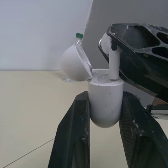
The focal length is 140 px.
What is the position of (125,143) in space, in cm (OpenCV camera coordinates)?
(2.2, 3.1, 7.2)

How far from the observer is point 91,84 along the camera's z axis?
76 millimetres

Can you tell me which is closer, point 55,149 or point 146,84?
point 55,149

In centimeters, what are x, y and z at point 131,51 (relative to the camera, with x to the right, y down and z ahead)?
(2.1, -1.4, 5.9)

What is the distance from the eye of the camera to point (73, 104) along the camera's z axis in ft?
0.246

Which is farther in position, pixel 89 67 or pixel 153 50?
pixel 89 67

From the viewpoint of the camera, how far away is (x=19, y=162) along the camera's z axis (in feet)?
0.680

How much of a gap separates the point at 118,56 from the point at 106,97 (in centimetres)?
2.3

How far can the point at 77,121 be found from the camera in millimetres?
64

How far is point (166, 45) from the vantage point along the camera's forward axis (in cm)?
5.9

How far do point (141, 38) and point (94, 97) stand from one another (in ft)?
0.128

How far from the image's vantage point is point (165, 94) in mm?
84

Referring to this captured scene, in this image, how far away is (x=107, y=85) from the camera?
2.80 inches

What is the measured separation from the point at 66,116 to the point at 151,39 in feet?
0.183

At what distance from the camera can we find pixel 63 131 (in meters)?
0.063

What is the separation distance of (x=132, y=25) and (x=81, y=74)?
1.44 inches
